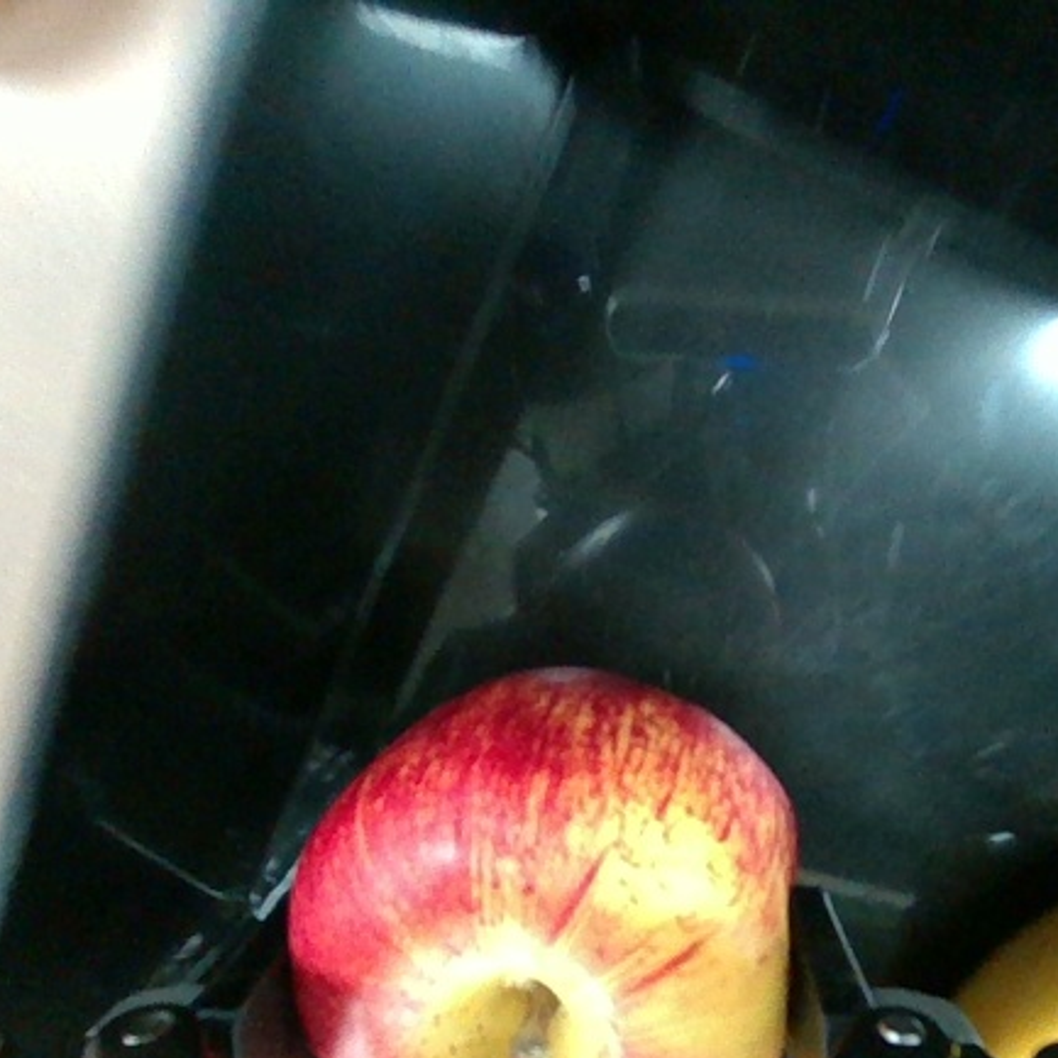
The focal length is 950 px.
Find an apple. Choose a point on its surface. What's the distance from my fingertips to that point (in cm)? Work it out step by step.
Where the fingertips would meet: pixel (556, 955), depth ≈ 16.4 cm
Apple: pixel (541, 905), depth ≈ 11.6 cm
Forward = object depth − fingertip depth = 11.6 − 16.4 = -4.8 cm
Right of the fingertips ≈ 0.1 cm
Down from the fingertips ≈ -2.4 cm
Straight-line distance = √(forward² + right² + down²) = √((-4.8)² + 0.1² + (-2.4)²) = 5.4 cm
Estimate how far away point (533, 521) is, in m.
0.20
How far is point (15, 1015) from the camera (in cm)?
14.3
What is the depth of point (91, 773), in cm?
13.7
